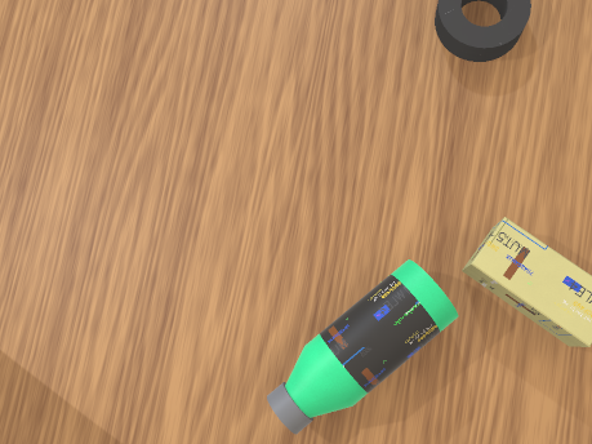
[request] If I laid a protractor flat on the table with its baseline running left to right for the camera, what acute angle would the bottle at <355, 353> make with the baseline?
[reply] roughly 39°
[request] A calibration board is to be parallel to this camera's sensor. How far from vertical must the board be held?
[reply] roughly 76°
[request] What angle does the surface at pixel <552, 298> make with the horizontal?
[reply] roughly 0°
